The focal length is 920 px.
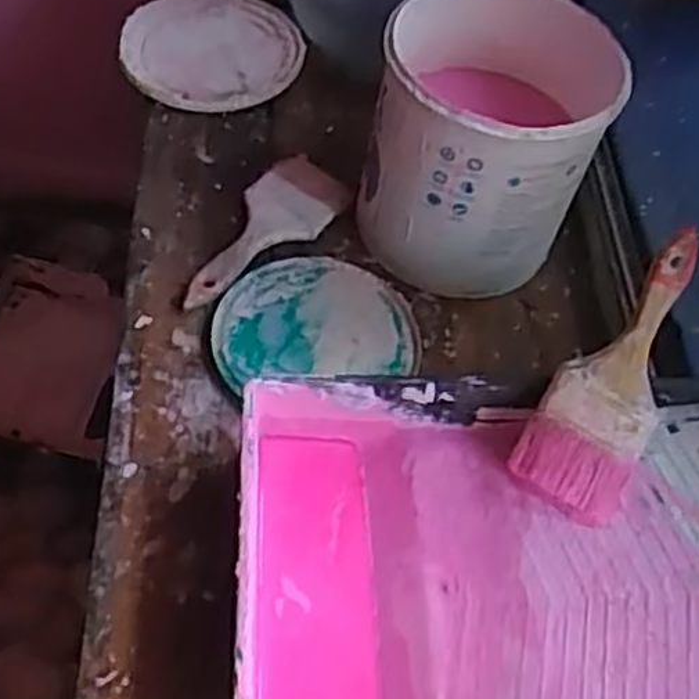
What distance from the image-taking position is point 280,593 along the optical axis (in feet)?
1.974

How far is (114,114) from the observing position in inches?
46.81

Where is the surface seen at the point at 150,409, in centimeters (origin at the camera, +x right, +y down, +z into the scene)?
(-14.9, 4.4, 68.0)

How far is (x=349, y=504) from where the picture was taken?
632 mm

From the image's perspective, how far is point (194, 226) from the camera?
0.794 metres

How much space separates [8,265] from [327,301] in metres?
1.044

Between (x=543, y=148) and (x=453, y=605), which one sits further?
(x=543, y=148)

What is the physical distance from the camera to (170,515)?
2.068 ft

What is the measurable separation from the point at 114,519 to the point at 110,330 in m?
1.047

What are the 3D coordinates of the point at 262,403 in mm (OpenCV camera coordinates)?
(-59, 37, 623)

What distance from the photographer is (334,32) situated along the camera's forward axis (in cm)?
92.6

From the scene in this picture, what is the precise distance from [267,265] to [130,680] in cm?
34.6

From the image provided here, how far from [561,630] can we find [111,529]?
0.984ft

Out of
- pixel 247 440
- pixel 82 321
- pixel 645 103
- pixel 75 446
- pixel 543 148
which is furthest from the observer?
pixel 82 321

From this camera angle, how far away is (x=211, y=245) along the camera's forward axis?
773 millimetres

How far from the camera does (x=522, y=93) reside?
2.591 feet

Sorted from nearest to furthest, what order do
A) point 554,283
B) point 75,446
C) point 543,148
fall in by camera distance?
point 543,148 < point 554,283 < point 75,446

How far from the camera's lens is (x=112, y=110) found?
1.181m

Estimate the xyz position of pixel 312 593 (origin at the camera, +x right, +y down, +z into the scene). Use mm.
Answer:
(-25, 158, 599)

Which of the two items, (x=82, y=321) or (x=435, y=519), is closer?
(x=435, y=519)

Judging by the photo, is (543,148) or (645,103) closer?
(543,148)

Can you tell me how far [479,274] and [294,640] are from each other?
336 mm

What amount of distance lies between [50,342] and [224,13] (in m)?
0.800
